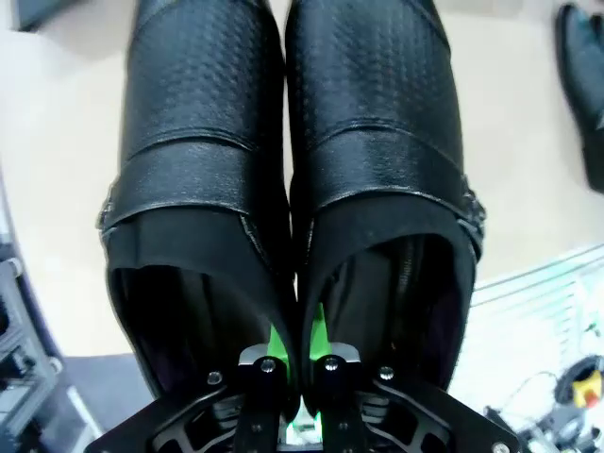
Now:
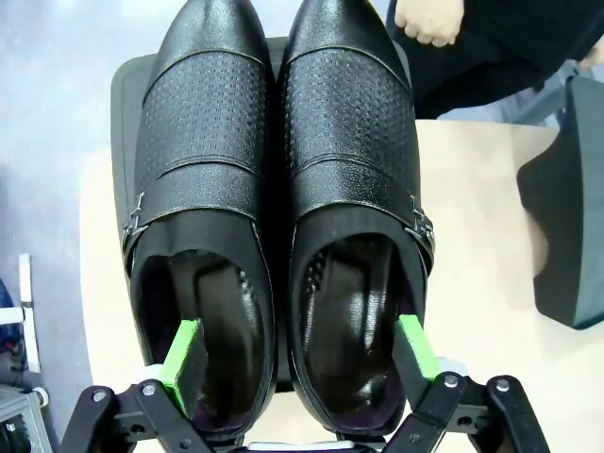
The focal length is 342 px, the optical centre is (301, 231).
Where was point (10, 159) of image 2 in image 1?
out of view
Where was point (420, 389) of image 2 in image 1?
on the gripper
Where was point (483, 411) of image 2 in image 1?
on the gripper
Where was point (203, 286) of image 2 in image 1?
moved
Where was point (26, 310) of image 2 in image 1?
out of view
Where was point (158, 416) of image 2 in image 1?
on the gripper
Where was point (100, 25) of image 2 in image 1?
out of view
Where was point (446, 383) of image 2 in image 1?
on the gripper
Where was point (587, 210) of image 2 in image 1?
out of view
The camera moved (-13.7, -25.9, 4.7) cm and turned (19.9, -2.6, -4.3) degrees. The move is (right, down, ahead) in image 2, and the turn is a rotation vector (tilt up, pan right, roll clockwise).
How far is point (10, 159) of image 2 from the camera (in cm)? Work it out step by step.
Same point in image 1: out of view, so can't triangulate
Estimated depth: about 118.0 cm
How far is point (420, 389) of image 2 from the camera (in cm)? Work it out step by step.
Same point in image 1: it moves with the camera, so can't triangulate
Estimated depth: about 10.3 cm
